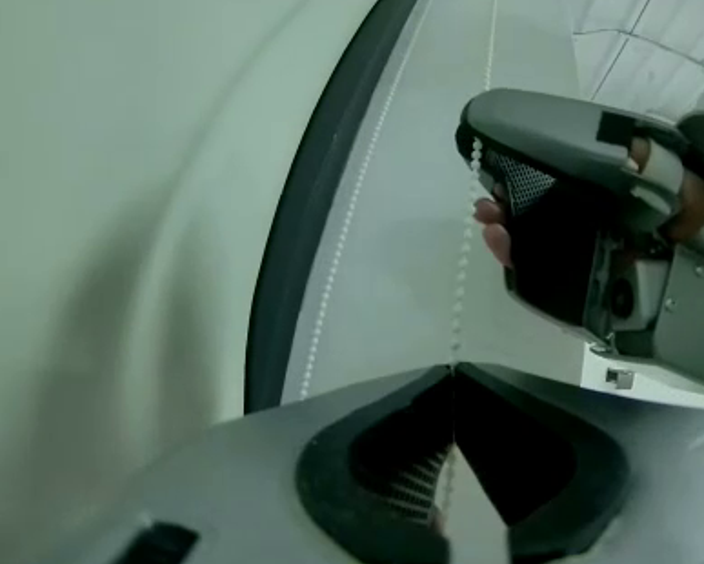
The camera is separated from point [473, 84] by 22.6 cm.
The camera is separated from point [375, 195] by 24.0 cm.
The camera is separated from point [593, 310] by 10.0 cm.
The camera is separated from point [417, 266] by 21.8 cm.
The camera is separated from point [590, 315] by 10.1 cm.
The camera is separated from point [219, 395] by 20.3 cm.
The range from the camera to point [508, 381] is 8.4 cm.
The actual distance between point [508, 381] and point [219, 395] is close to 19.8 cm.
